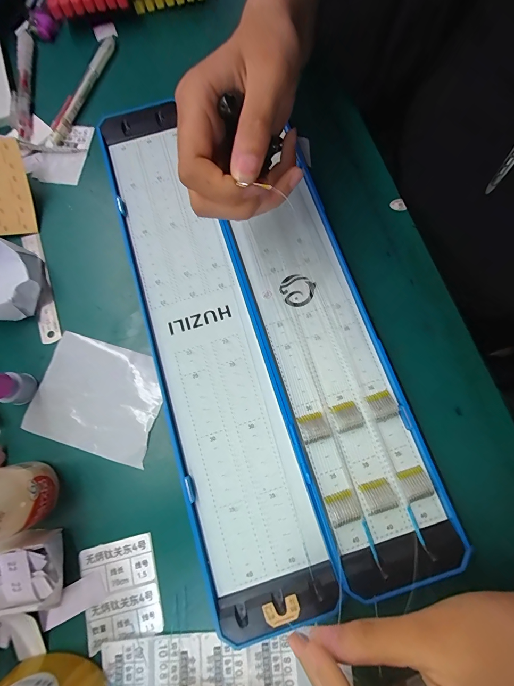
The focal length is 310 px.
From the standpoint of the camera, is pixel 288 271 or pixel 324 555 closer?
pixel 324 555

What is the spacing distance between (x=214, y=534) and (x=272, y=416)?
9.2 cm

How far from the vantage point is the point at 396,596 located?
0.202 m

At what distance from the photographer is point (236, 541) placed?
0.220 metres

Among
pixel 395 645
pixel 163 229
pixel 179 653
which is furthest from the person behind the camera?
pixel 163 229

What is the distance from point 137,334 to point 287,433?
14.8 centimetres

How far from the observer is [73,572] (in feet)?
0.717

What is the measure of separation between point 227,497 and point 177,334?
5.15 inches

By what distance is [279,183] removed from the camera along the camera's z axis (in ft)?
0.681

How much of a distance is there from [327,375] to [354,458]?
64mm

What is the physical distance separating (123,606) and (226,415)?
14.6 cm

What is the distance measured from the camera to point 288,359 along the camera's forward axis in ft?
0.821

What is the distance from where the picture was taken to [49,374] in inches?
9.94

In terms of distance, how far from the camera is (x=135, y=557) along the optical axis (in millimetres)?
222

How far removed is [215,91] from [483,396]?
0.282m

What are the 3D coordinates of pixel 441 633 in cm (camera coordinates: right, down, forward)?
(9.3, 14.7, 15.7)

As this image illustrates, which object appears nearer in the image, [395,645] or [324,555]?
[395,645]

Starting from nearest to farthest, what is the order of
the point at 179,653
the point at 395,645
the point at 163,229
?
the point at 395,645 → the point at 179,653 → the point at 163,229

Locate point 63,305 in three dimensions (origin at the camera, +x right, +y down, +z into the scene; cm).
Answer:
(-17.7, -3.4, 28.5)

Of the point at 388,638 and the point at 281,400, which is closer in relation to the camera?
the point at 388,638

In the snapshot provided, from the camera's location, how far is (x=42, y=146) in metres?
0.309

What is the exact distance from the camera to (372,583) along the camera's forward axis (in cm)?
20.6

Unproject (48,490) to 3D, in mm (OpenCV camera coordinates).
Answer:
(-145, 103, 217)
